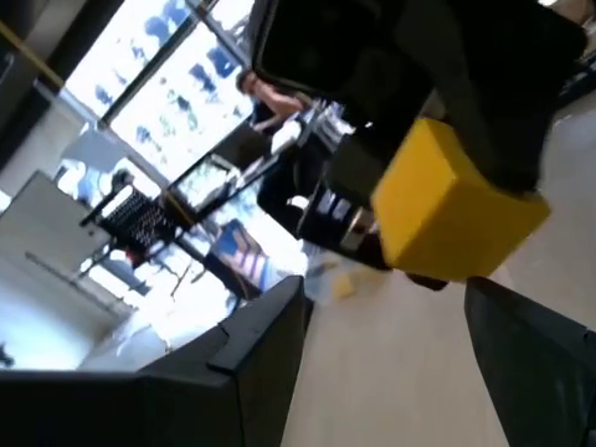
Prompt: By how much does the camera's distance to the spot at pixel 57,185 exceed its distance to the spot at pixel 404,222?
Response: around 375.2 cm

Prompt: By how much does the camera's distance to the spot at pixel 143,219 exceed its distance to the spot at pixel 591,220?
Response: around 209.6 cm

Prompt: By how much does the camera's distance to the spot at pixel 155,85 exceed its distance to the spot at pixel 494,188?
Response: around 334.4 cm

Prompt: What depth would a depth sensor at the camera report for the spot at pixel 216,330?
Response: around 7.5 cm

